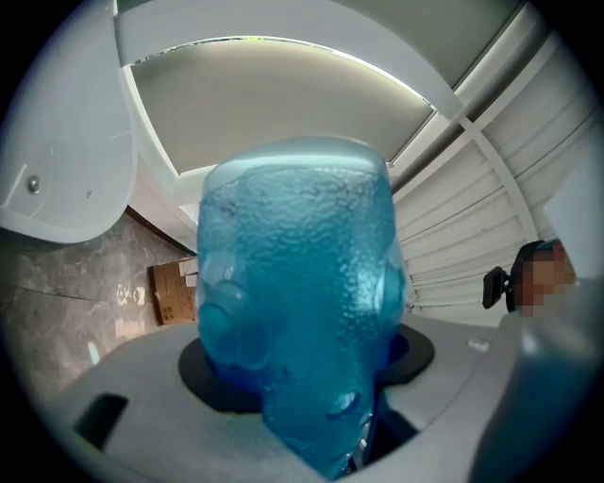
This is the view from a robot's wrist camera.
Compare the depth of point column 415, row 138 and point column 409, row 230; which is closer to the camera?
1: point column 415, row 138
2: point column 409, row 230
1
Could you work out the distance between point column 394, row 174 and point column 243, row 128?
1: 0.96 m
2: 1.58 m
2
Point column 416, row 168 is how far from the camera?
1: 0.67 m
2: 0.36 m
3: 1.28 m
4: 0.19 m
3
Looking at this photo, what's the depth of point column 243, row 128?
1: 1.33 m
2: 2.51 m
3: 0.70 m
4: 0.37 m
3
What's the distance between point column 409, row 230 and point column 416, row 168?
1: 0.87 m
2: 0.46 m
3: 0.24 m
1
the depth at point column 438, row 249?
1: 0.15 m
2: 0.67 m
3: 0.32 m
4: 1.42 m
4
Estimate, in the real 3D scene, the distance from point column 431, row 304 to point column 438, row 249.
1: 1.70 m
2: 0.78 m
2
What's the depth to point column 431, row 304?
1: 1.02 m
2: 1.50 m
2
